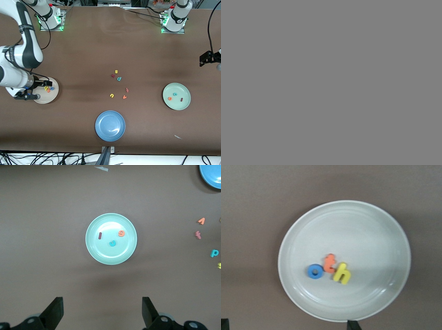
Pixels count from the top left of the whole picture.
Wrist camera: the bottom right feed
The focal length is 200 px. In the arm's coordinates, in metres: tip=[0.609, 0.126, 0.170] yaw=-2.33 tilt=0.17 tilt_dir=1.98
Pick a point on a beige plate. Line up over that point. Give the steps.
Beige plate: at (369, 230)
Where the gripper would land: (302, 261)
Error right in the picture ≈ 0.102 m
Error up in the picture ≈ 0.050 m
Picture right, in the arm's axes = (cos(yaw), sin(yaw)) = (cos(-2.33), sin(-2.33)) = (-0.688, -0.725)
Picture up, in the arm's axes = (-sin(yaw), cos(yaw)) = (0.725, -0.688)
Move = error right × picture right + error up × picture up = 0.102 × (-0.688, -0.725) + 0.050 × (0.725, -0.688) = (-0.034, -0.108) m
New position = tip + move = (0.609, 0.126) + (-0.034, -0.108) = (0.575, 0.018) m
Distance to move = √((-0.034)² + (-0.108)²) = 0.113 m
Lined up already (within 0.02 m)? 0.113 ≥ 0.02, so no
